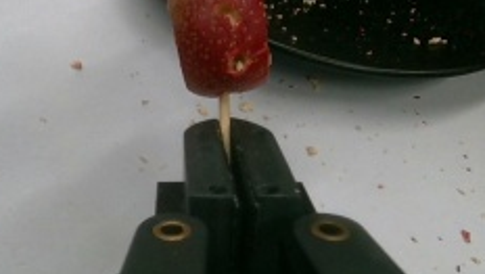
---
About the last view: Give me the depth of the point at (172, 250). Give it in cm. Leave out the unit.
6.7
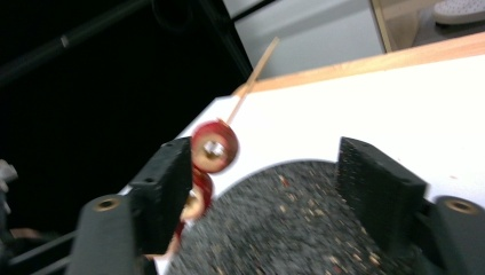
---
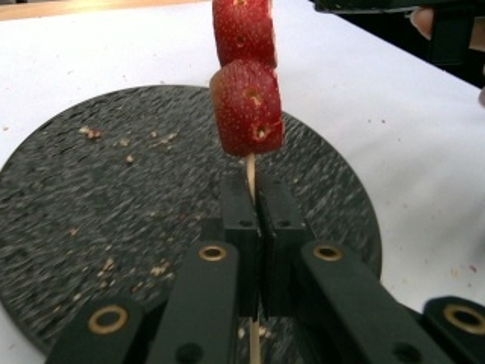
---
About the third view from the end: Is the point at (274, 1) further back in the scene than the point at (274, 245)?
yep
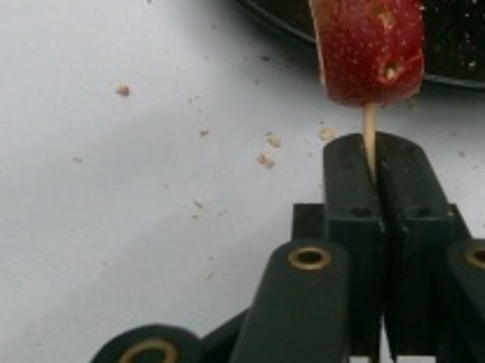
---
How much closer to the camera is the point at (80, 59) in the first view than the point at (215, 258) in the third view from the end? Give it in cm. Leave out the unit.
5.7
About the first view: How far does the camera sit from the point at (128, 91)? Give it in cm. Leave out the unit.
17.2
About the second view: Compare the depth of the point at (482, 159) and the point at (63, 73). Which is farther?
point at (63, 73)
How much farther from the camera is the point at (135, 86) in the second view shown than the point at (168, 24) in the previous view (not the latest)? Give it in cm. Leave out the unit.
93.7
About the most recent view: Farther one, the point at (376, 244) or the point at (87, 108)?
point at (87, 108)
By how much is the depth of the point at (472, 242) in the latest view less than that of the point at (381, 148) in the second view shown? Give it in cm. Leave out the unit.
17.3
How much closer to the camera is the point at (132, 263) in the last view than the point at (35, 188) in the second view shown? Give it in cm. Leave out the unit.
90.8
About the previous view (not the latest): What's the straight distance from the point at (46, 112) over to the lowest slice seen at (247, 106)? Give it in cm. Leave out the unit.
20.7
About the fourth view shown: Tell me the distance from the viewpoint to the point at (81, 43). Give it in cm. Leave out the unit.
18.8
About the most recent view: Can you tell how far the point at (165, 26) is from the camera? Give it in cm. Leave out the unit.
19.3
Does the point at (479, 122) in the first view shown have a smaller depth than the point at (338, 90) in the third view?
yep
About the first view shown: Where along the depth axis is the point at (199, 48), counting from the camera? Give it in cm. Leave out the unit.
9.0
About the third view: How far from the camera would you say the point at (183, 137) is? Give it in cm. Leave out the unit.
22.9
